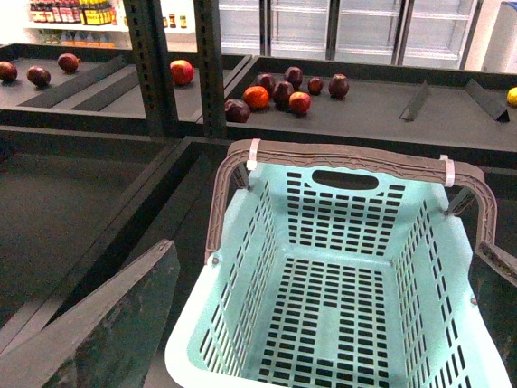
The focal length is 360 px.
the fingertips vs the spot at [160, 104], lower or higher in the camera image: Lower
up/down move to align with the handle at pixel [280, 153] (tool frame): Down by 10.3cm
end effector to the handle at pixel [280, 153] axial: 26.7cm
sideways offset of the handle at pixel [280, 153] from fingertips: Left by 1.7cm
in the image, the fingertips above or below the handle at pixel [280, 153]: Below
